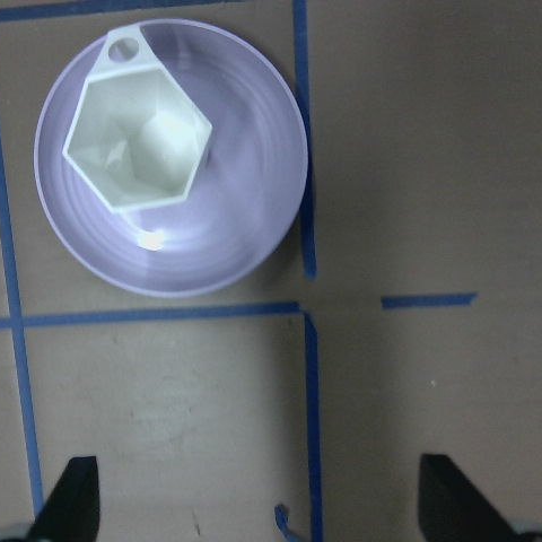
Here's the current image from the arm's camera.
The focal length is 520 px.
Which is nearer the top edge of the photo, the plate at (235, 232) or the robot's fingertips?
The plate at (235, 232) is nearer the top of the photo than the robot's fingertips.
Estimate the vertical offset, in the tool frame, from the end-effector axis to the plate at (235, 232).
Move the gripper 2.5 inches up.
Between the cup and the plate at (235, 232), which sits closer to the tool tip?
I'd say the plate.
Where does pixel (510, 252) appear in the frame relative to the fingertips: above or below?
Pixel (510, 252) appears above the fingertips in the frame.
